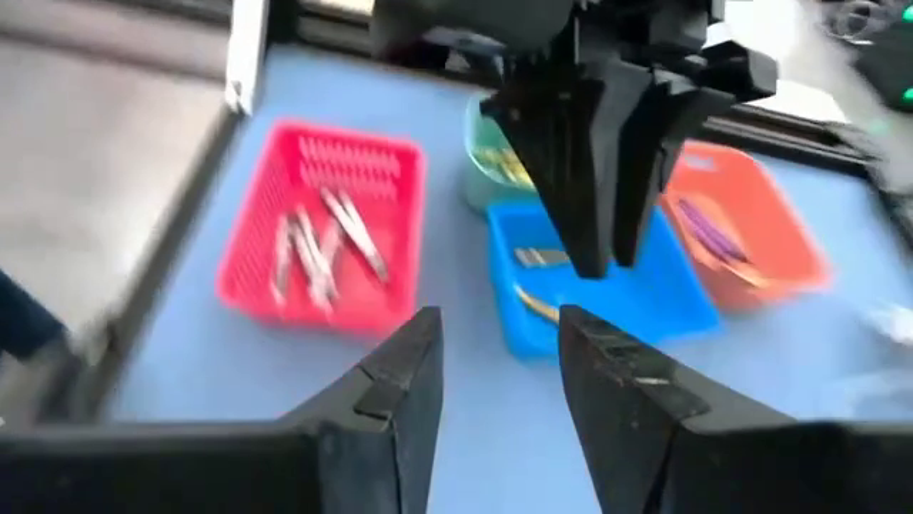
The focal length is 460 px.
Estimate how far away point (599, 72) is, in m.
0.153
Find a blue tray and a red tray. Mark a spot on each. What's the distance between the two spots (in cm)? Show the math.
Blue tray: pixel (651, 299), depth ~ 37.9 cm
Red tray: pixel (365, 164), depth ~ 37.2 cm
Difference across the image ~ 25.7 cm
Depth difference = 37.9 - 37.2 = 0.7 cm
Total distance = sqrt(difference across the image**2 + depth difference**2) = sqrt(25.7**2 + 0.7**2) = 25.7 cm
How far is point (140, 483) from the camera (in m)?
0.035
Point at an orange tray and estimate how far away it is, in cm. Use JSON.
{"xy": [721, 179], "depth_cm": 46.8}
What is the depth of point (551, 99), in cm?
16.8
